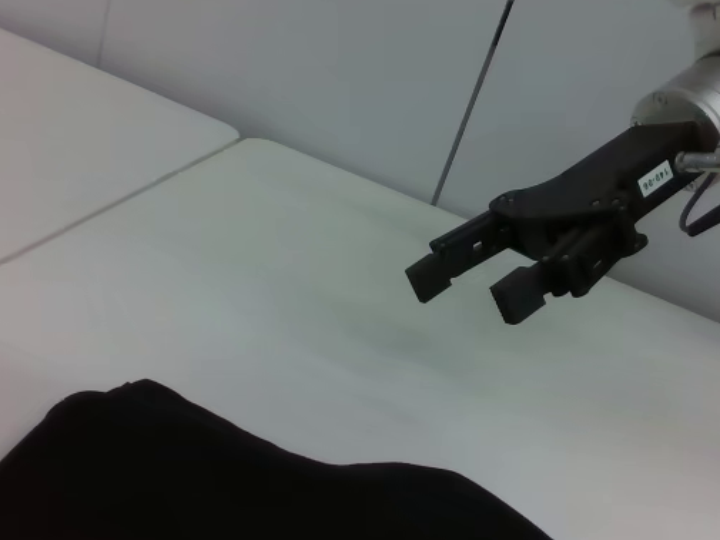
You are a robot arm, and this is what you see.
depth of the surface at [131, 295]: 53.4 centimeters
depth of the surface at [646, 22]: 73.0 centimeters
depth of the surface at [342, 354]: 55.3 centimeters
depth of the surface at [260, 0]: 80.6 centimeters
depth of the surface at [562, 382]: 60.9 centimeters
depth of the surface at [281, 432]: 46.6 centimeters
